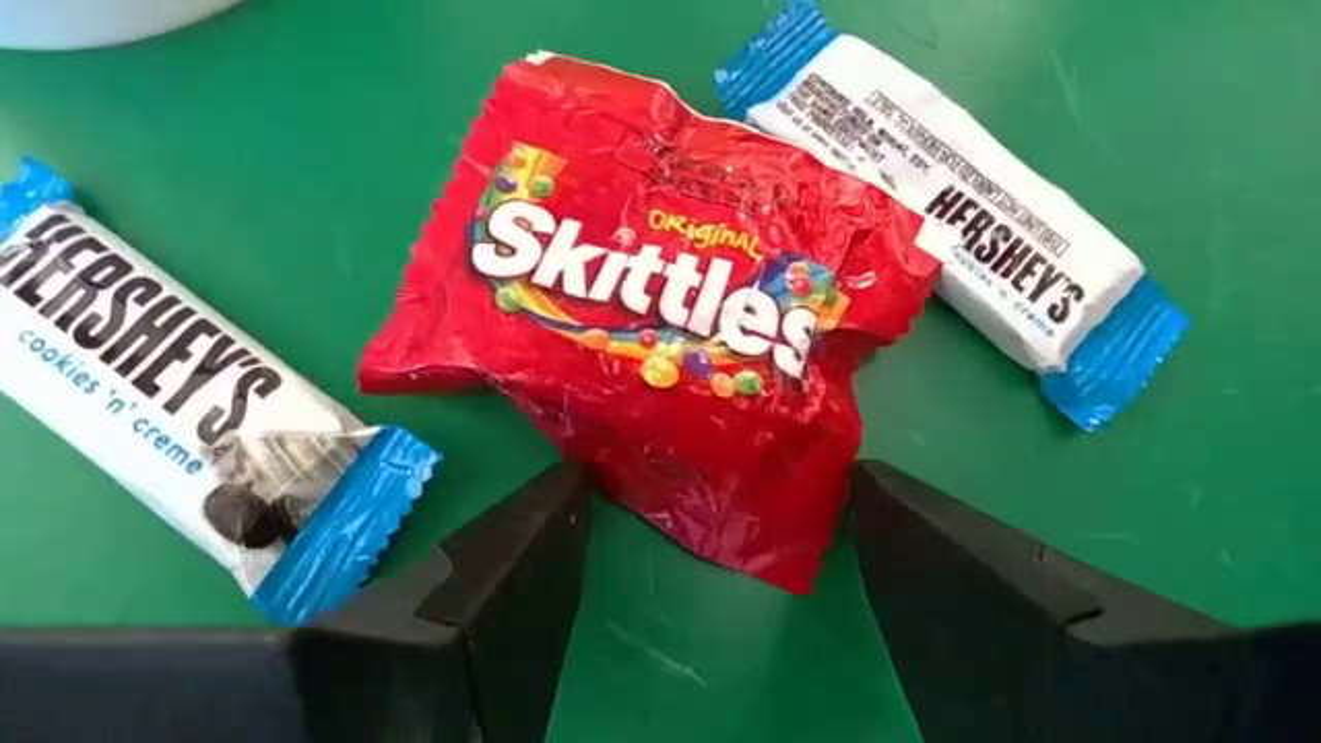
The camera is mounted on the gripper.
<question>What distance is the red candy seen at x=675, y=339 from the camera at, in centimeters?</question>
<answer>About 9.3 cm.</answer>
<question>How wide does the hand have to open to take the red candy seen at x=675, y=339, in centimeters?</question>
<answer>About 6.9 cm.</answer>
